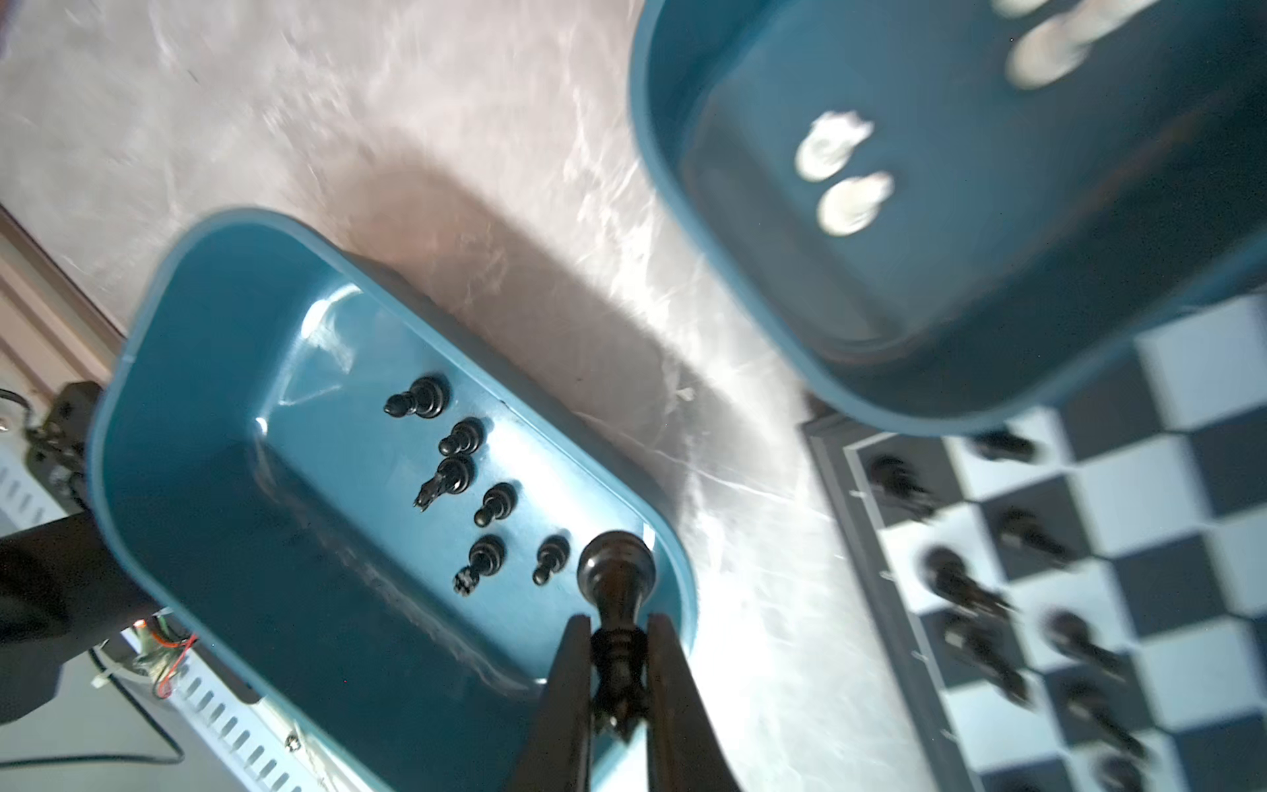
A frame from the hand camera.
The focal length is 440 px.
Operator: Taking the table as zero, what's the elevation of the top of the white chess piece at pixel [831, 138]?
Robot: Its top is 3.3 centimetres up.
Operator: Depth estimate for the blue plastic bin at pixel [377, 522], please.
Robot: Looks like 24.1 centimetres.
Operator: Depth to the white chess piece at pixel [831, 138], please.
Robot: Looks like 16.0 centimetres.
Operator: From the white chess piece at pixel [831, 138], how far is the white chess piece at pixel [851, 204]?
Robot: The distance is about 2.9 centimetres.
